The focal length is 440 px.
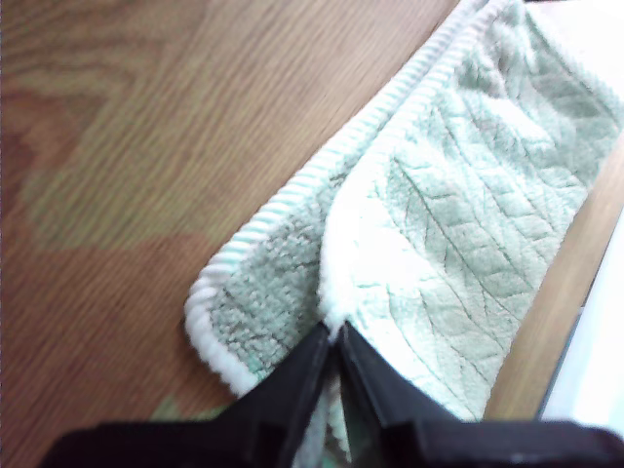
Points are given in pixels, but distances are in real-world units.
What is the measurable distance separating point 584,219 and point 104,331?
11.41 inches

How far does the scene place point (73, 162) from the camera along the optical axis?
156 mm

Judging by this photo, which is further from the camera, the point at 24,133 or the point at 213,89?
the point at 213,89

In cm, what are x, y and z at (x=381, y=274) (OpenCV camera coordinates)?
(2.8, 1.6, 19.9)

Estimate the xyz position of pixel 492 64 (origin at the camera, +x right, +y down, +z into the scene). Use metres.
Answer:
(0.096, -0.096, 0.245)

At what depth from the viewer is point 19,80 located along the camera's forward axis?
15.1 centimetres

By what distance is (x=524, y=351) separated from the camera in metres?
0.254

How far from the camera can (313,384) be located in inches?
3.79

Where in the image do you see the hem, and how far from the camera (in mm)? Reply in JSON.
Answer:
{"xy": [322, 176], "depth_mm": 196}

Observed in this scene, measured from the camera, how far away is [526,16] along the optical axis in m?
0.253

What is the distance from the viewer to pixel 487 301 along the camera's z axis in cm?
23.0

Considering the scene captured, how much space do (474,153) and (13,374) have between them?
0.224m

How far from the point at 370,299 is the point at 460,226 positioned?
0.068 metres

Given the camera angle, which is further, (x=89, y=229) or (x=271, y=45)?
(x=271, y=45)

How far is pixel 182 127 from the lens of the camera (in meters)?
0.176

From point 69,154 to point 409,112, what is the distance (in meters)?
0.150

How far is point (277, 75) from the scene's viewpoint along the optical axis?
0.655ft

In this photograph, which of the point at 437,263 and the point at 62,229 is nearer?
the point at 62,229
